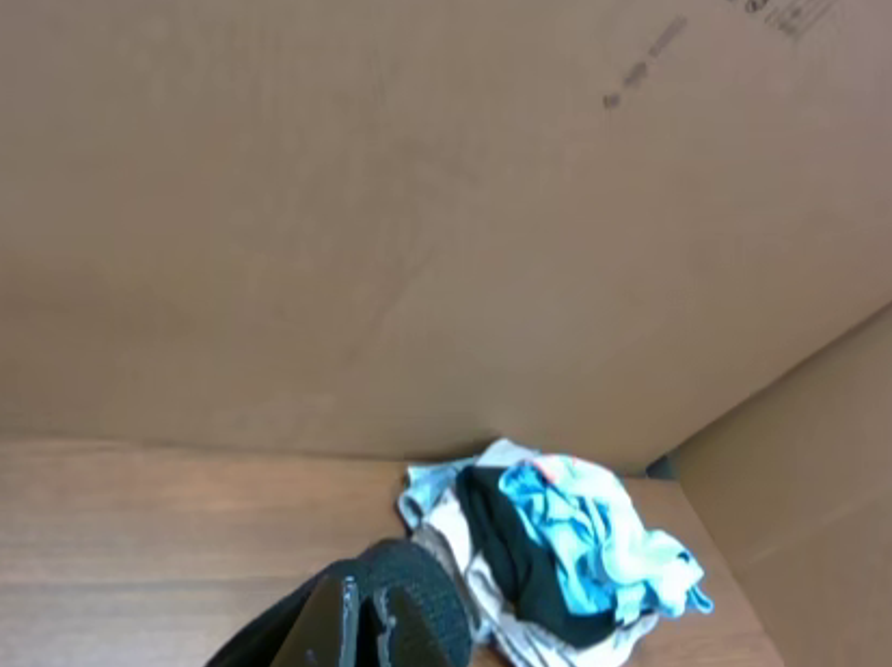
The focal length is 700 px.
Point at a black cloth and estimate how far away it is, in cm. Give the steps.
Location: (521, 560)
Endpoints: (458, 475), (588, 646)
Size in pixels = √((588 − 458)² + (646 − 475)²) = 215 px
Real size ≈ 22.5 cm
Depth = focal length × real size ÷ size in pixels = 700 × 22.5 ÷ 215 = 73.3 cm
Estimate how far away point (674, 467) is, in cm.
118.8
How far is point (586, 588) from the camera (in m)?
0.72
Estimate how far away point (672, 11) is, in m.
0.48
